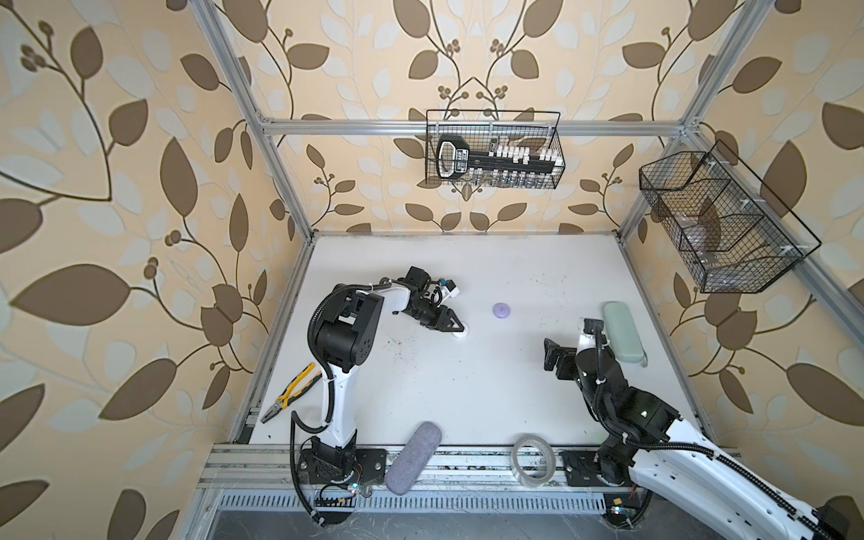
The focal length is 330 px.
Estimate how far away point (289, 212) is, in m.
1.156
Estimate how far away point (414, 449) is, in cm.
74.5
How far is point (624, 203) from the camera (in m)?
1.156
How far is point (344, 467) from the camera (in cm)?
66.8
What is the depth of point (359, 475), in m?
0.738
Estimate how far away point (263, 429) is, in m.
0.815
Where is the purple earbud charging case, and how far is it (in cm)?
(501, 310), 100.0 cm
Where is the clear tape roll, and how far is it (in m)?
(525, 479), 0.709 m
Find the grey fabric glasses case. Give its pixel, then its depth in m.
(422, 444), 0.752 m
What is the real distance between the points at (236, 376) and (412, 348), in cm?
45.5
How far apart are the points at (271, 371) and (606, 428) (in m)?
0.845
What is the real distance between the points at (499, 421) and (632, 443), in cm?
33.8
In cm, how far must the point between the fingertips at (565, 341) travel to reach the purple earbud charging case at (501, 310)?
24.5
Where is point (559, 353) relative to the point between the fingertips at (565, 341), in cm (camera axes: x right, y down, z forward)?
-4.4, 0.6, -8.4
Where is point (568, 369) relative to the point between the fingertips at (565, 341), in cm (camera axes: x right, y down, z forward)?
-2.8, 3.9, -9.1
